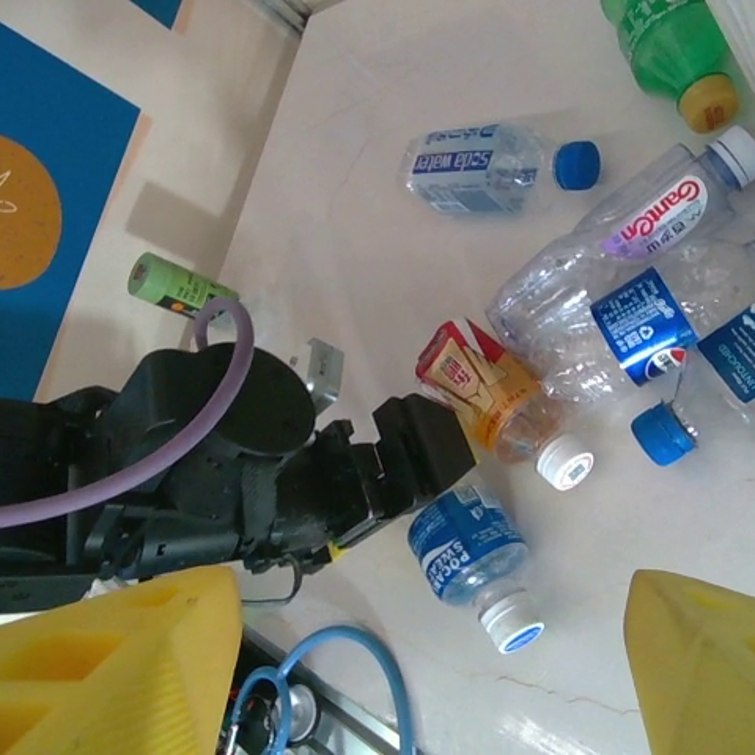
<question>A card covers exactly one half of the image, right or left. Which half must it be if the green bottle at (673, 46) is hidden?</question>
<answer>Right.</answer>
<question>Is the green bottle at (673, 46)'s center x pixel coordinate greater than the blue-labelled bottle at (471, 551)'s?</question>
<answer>Yes.</answer>
